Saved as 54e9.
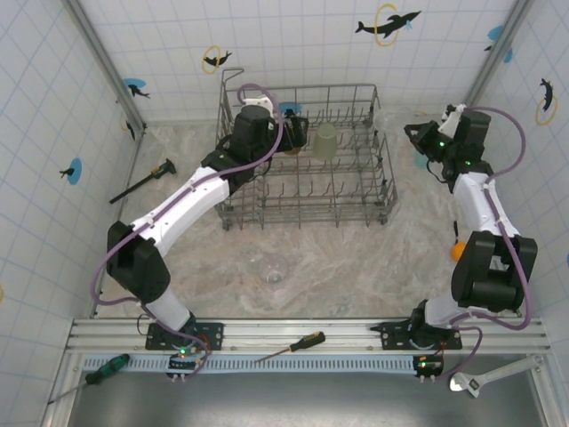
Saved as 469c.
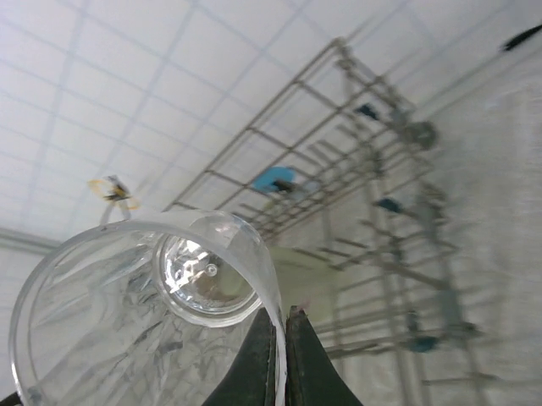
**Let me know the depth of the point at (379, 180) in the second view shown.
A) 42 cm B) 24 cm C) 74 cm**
A) 42 cm

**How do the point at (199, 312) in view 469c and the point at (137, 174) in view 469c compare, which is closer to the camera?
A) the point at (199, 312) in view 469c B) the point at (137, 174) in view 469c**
A) the point at (199, 312) in view 469c

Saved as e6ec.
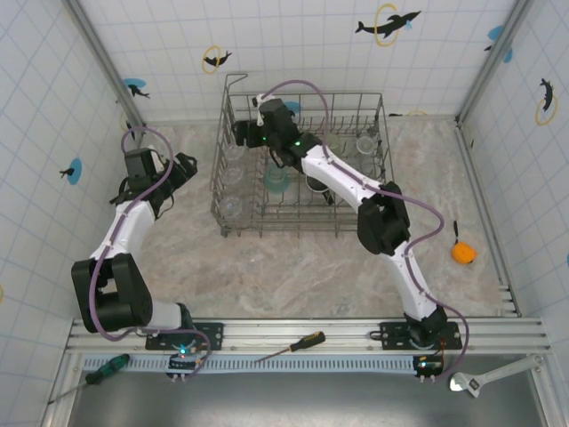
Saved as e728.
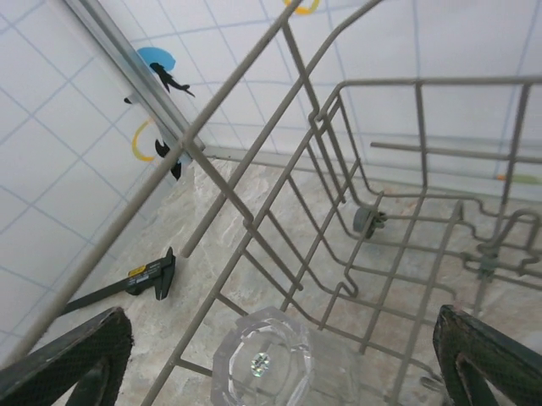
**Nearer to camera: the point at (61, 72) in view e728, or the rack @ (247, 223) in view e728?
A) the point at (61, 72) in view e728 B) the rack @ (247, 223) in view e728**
B) the rack @ (247, 223) in view e728

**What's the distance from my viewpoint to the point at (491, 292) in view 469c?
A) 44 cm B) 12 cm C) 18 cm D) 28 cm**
D) 28 cm

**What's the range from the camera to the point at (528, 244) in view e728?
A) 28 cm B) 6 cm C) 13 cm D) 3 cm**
A) 28 cm

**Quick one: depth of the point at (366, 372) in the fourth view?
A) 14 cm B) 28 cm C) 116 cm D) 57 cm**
B) 28 cm

